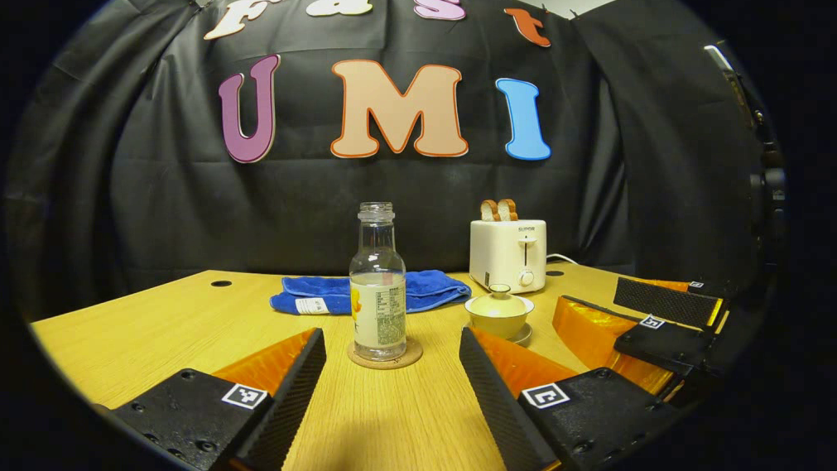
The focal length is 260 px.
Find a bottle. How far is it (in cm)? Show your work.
Pixel: (377, 267)
Opposite edges: (350, 282), (405, 280)
Apparent span = √((405 − 350)² + (282 − 280)²) = 55 px
True span ≈ 5.5 cm
Distance = focal length × true span / apparent span = 260 × 5.5 / 55 = 26.0 cm
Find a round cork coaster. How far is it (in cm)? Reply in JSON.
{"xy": [413, 352], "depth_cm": 28.1}
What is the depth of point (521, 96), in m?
0.669
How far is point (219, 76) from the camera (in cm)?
63.4
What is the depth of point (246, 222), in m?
0.663
